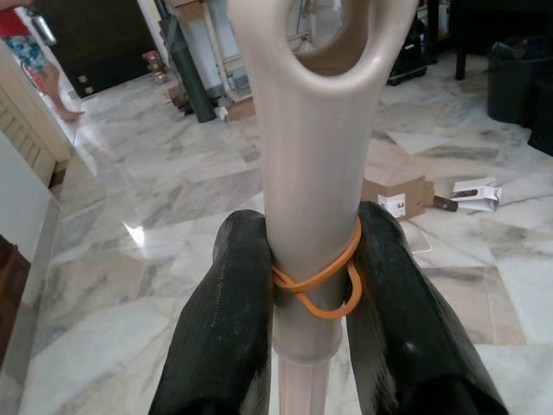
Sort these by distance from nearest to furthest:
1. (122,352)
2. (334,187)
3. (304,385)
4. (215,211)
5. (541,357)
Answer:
(334,187) → (304,385) → (541,357) → (122,352) → (215,211)

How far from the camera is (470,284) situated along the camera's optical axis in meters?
0.946

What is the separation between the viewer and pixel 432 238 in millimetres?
1094

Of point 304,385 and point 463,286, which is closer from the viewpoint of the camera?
point 304,385

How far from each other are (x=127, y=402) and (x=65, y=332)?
0.394 metres

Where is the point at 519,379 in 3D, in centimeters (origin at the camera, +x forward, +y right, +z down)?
(76.4, 52.6, 37.3)

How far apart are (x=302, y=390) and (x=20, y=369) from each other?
1250 mm

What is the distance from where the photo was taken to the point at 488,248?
3.339 feet

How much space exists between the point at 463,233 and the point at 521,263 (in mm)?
170

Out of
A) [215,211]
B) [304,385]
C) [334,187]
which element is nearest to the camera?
[334,187]

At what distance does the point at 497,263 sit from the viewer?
0.977 m

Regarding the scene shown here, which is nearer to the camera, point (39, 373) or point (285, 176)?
point (285, 176)

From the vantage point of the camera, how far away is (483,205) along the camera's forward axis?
112.2 cm

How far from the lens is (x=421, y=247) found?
1.077m

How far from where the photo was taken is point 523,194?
1.153 meters

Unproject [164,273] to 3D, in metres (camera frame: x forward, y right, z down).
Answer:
(1.243, -0.394, 0.229)

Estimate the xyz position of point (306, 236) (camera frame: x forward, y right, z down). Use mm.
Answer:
(71, 6, 6)

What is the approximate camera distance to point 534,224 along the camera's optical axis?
104.9 centimetres

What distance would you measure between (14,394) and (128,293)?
38.1cm

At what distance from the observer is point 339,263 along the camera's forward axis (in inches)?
2.95

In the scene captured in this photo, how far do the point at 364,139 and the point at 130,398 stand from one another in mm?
1054

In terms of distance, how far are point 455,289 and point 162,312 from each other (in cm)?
85.7

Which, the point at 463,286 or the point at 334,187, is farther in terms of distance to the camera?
the point at 463,286
